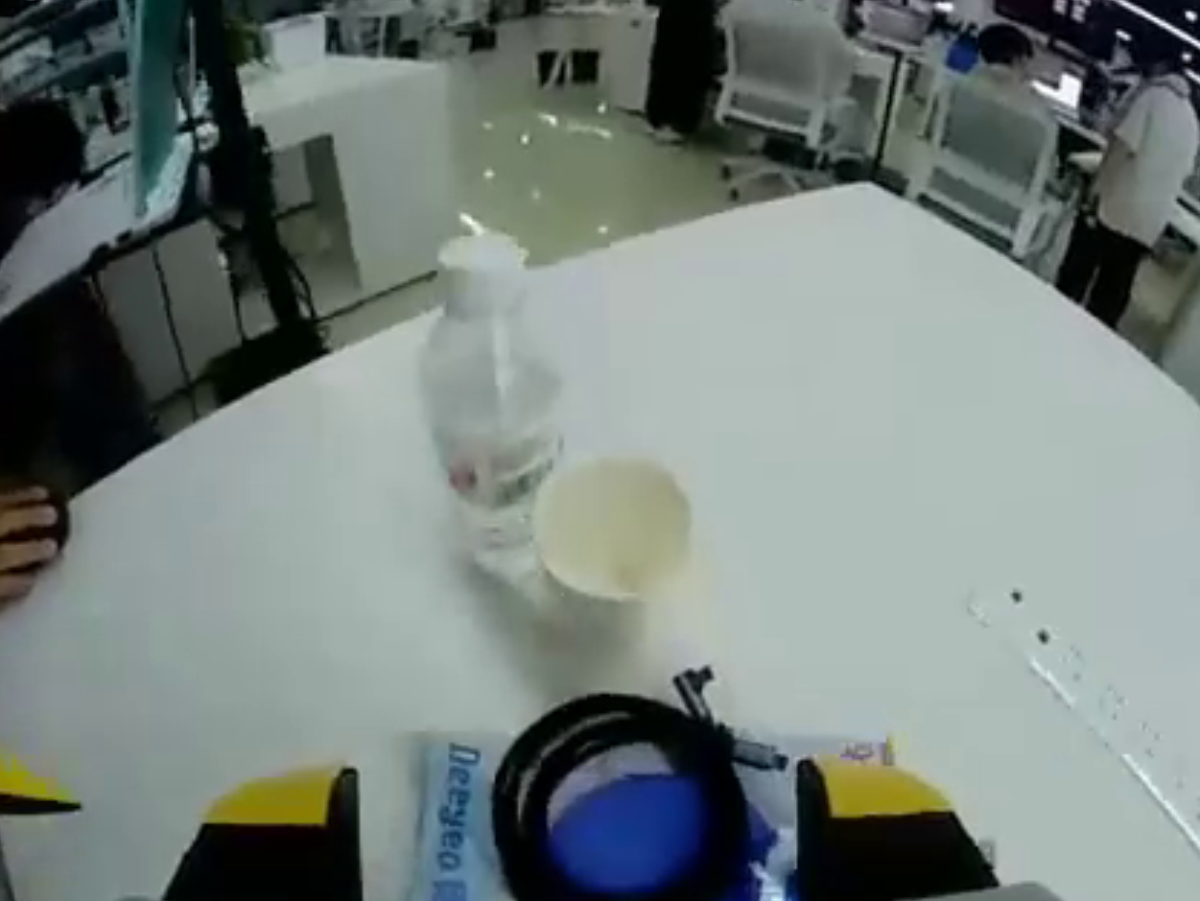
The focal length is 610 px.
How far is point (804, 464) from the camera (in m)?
0.375
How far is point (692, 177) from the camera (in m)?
2.559
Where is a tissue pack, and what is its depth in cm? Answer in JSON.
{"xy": [479, 890], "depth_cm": 21.4}
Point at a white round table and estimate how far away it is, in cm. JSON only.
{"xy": [1028, 407], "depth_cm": 42.3}
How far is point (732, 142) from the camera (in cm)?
275.7
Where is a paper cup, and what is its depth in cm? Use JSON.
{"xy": [614, 525], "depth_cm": 24.4}
